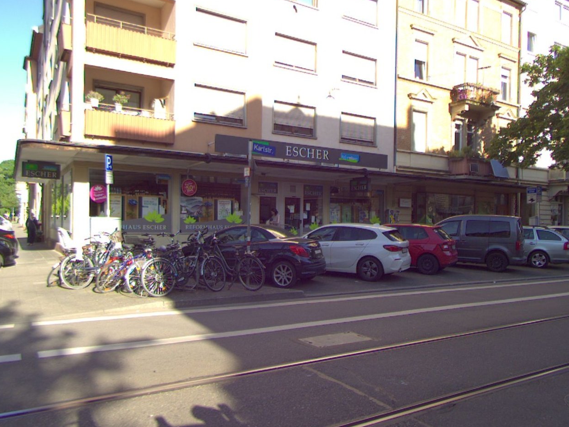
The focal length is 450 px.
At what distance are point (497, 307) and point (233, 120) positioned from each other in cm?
1299

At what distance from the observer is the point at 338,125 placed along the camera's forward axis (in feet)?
70.1

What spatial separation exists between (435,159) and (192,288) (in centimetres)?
1932

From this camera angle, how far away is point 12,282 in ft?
32.0

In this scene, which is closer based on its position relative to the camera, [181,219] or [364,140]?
[181,219]

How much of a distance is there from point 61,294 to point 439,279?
9.03m

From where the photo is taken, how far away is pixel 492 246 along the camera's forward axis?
49.8 ft

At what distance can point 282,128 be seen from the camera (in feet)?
65.1

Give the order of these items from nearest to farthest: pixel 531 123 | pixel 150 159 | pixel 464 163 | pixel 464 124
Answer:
pixel 150 159 < pixel 531 123 < pixel 464 163 < pixel 464 124

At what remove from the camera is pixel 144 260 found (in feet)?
27.9

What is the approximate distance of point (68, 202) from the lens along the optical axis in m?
15.6

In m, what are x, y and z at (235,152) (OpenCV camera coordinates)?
(-1.87, -2.24, 17.33)

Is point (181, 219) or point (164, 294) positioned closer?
point (164, 294)

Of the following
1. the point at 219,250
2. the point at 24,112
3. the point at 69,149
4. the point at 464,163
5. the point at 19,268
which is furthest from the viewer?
the point at 24,112

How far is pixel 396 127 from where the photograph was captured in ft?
76.6

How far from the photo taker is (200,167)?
17341mm

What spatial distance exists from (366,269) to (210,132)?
8.83 meters

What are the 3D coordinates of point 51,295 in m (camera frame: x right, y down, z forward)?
(-4.33, 1.45, 8.28)

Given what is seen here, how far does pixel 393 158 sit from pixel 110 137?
13.8m

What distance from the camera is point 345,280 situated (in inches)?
443

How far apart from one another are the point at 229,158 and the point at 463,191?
15903mm

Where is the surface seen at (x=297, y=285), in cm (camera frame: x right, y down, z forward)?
(28, 159, 1030)

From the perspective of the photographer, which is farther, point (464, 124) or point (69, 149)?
point (464, 124)
